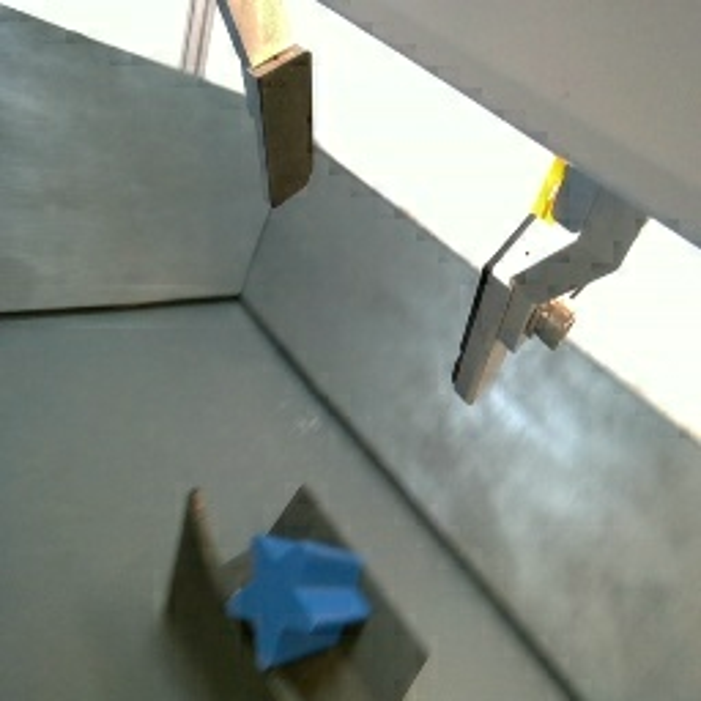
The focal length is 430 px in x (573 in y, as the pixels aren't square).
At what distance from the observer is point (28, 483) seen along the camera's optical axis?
273 millimetres

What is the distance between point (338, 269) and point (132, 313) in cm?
23.0

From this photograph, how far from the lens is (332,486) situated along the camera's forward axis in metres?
0.383

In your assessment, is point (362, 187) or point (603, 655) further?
point (362, 187)

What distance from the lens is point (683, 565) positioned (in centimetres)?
34.0

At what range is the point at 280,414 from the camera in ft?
1.392

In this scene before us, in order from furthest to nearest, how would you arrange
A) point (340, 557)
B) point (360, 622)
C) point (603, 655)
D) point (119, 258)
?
point (119, 258), point (603, 655), point (360, 622), point (340, 557)

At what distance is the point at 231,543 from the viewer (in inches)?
11.93

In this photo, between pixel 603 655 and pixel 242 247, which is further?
pixel 242 247

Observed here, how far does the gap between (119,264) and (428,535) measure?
36.1cm

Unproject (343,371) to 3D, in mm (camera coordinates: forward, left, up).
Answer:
(466, -2, -14)

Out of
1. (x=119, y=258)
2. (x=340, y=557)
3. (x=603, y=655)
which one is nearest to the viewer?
(x=340, y=557)

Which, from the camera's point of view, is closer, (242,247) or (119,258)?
(119,258)

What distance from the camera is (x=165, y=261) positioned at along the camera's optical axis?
46.7 cm

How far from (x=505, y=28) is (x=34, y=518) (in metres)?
0.308

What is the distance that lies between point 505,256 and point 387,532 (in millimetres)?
295

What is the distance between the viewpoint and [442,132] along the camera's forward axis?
60.4 cm

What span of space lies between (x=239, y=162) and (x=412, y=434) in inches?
13.45

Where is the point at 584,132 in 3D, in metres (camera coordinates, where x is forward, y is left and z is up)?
(0.071, -0.040, 0.028)

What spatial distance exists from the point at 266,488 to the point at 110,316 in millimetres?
212

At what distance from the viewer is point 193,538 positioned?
221mm

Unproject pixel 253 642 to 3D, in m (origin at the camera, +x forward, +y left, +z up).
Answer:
(0.201, 0.042, -0.102)

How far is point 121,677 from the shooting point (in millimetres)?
222
